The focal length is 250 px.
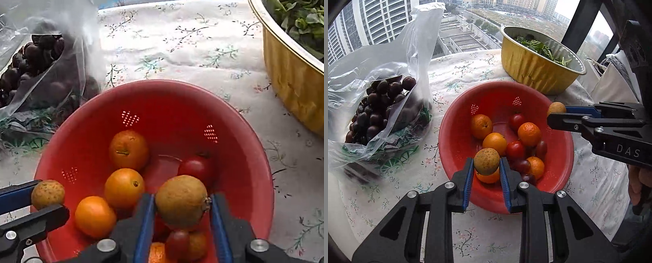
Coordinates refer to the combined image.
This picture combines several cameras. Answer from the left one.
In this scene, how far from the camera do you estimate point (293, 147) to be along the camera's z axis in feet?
0.68

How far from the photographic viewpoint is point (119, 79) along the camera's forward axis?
302mm

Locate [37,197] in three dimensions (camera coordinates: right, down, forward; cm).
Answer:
(-9.2, 4.8, 16.0)

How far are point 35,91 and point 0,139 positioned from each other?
83 millimetres

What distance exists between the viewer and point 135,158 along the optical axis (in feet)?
0.72

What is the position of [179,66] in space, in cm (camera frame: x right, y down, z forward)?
(2.0, -7.8, 28.5)

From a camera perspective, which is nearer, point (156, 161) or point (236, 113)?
point (236, 113)

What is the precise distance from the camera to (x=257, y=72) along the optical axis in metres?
0.25

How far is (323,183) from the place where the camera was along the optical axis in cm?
18.3

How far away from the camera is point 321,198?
17.7 cm

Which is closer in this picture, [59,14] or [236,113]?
[236,113]

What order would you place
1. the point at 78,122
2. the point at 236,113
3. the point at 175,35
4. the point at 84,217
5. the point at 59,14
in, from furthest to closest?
1. the point at 175,35
2. the point at 59,14
3. the point at 78,122
4. the point at 84,217
5. the point at 236,113

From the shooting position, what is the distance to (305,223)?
172mm

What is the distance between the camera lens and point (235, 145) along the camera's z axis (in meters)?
0.17

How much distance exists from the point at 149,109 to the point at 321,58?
0.18 m

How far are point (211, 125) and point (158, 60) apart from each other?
5.46 inches

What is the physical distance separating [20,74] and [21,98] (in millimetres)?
97
